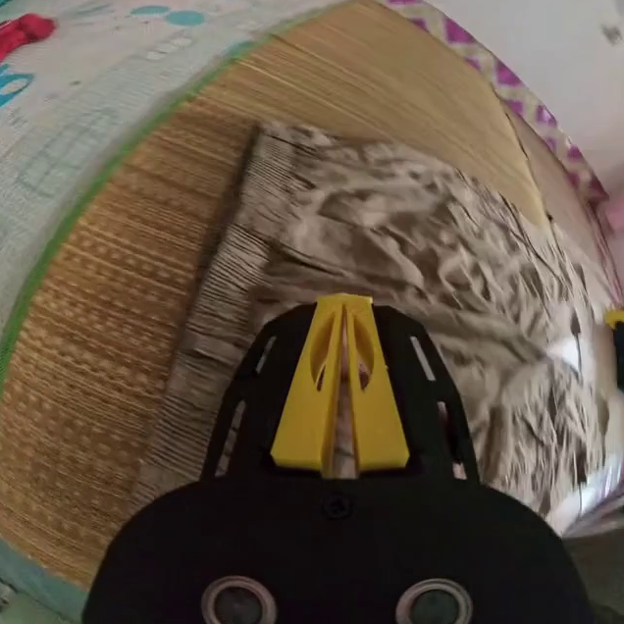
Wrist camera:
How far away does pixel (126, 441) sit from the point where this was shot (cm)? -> 21.5 cm
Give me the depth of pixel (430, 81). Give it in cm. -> 68.9 cm
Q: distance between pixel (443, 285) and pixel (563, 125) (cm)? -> 219.4 cm
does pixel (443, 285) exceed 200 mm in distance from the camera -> yes
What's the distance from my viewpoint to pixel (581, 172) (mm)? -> 1419 mm
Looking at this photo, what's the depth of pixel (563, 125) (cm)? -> 116.6 cm
